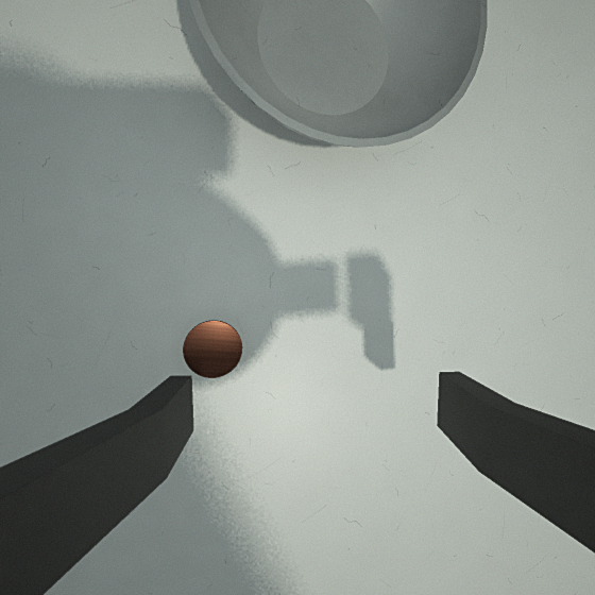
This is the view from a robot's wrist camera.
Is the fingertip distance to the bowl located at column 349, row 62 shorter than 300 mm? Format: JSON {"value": true}
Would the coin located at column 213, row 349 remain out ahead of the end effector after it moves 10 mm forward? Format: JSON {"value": true}
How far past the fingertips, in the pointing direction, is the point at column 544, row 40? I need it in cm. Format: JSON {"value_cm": 7.0}
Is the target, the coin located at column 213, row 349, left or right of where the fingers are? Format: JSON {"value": "left"}
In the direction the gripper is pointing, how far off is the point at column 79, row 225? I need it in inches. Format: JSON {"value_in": 0.7}
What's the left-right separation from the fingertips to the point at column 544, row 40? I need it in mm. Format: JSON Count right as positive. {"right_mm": 128}
